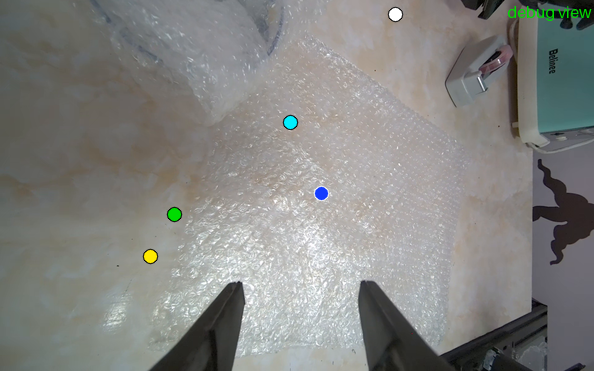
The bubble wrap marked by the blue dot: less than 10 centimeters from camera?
No.
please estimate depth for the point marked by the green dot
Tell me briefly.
17.0 centimeters.
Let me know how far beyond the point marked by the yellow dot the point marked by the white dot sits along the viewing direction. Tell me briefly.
About 13.0 centimeters further away.
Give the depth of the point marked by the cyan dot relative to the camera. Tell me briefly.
Maybe 21.7 centimeters.
